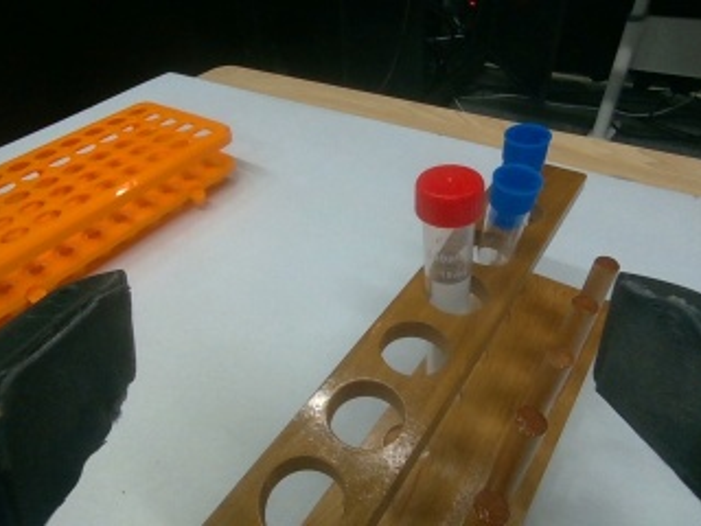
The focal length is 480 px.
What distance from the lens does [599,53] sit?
6.241ft

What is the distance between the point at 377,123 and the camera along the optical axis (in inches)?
18.67

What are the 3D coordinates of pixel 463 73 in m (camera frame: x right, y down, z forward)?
(0.453, -0.770, 1.966)

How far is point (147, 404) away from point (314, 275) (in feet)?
0.417

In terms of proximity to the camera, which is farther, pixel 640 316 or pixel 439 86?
pixel 439 86

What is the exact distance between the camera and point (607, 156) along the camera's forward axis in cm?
44.4

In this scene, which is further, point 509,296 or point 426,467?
point 426,467

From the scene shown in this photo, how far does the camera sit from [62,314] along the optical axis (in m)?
0.066

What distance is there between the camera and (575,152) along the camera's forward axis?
1.487 feet

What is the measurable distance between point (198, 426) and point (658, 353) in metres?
0.210

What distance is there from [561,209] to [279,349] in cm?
16.0

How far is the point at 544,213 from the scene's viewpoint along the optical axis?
0.693 feet

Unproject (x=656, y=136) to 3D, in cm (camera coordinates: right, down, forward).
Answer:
(101.8, -42.2, 166.5)

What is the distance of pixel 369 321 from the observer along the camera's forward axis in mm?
281

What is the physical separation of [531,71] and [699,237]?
1547 millimetres

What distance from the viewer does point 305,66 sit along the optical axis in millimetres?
1599

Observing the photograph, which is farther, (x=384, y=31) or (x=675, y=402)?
(x=384, y=31)
